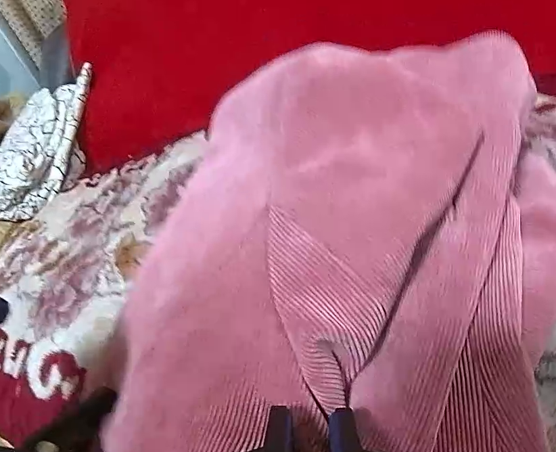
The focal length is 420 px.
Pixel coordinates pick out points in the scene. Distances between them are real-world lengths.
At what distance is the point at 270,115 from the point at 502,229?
0.442 feet

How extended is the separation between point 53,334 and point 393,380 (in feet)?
1.09

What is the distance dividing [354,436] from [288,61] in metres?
0.19

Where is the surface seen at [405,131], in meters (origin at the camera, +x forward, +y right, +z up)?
(0.161, 0.051, 0.040)

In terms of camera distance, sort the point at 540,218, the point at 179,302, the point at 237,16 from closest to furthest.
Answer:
the point at 540,218 → the point at 179,302 → the point at 237,16

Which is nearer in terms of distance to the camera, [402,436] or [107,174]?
[402,436]

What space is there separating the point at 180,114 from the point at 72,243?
0.28m

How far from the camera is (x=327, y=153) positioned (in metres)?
0.17

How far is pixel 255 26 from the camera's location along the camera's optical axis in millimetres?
552

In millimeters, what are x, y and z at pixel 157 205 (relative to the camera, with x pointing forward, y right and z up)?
(416, -123, 24)

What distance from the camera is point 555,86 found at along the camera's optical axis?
12.58 inches

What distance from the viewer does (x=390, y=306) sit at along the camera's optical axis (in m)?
0.13

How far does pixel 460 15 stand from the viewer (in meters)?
0.40

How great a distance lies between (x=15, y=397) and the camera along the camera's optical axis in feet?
1.04

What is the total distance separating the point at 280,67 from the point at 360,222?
0.13 meters

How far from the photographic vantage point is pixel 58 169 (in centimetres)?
74.2

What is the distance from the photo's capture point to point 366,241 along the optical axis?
0.451 ft

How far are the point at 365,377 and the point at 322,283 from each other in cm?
3.4

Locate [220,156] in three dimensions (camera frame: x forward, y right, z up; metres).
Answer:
(0.258, -0.036, 0.044)

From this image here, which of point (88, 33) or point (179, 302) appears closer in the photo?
point (179, 302)

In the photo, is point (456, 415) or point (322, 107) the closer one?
point (456, 415)

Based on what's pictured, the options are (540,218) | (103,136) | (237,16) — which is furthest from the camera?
(103,136)

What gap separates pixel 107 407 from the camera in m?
0.16
